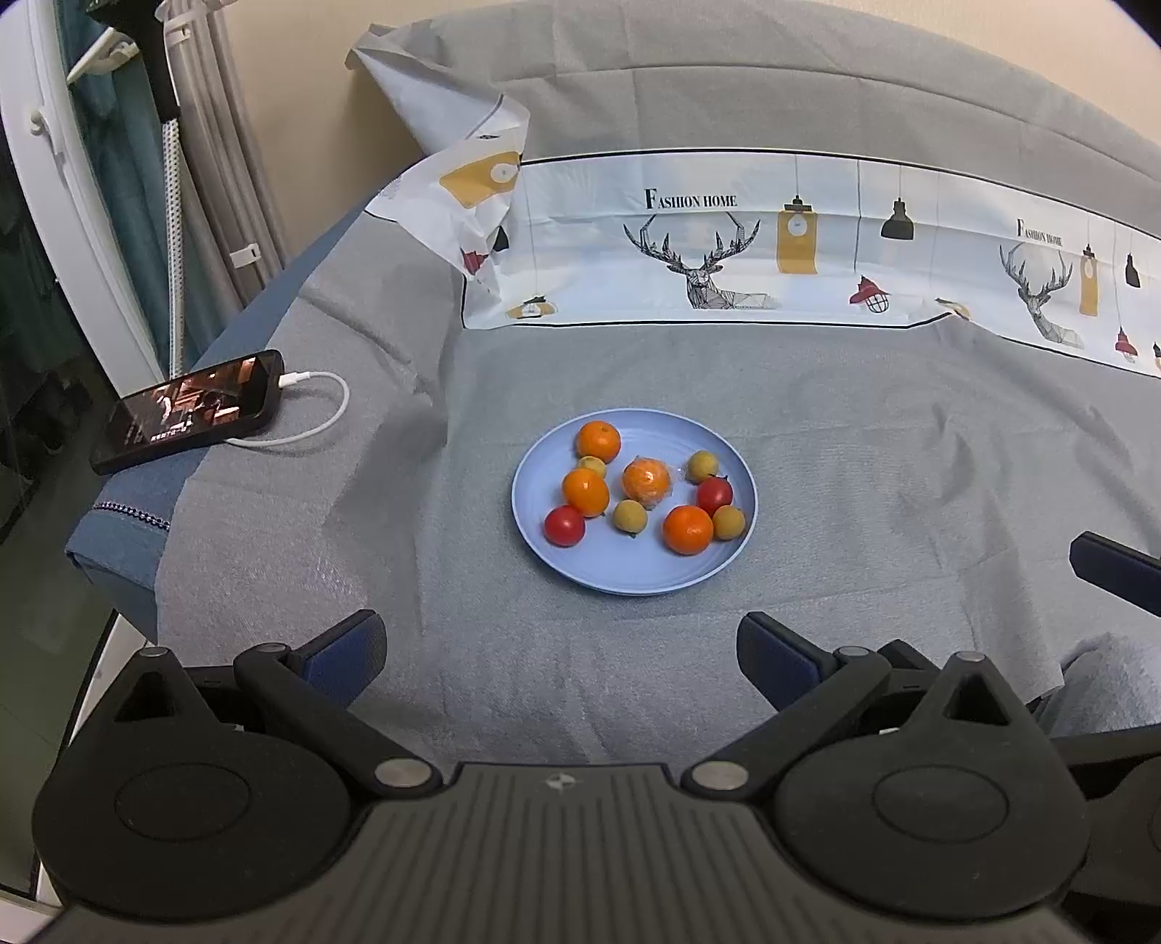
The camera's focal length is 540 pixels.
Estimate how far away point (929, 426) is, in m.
0.479
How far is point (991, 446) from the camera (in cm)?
45.3
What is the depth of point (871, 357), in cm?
56.3
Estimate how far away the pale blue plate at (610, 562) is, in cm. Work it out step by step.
Real size ≈ 19.6 cm
Edges: (511, 501), (757, 501)
Size in the image = 757 - 511 = 246 px
Distance = focal length × real size / size in the image = 540 × 19.6 / 246 = 43.0 cm
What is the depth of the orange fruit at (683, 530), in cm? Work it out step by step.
Real size ≈ 3.8 cm
Edges: (662, 530), (713, 530)
Size in the image = 713 - 662 = 51 px
Distance = focal length × real size / size in the image = 540 × 3.8 / 51 = 40.2 cm
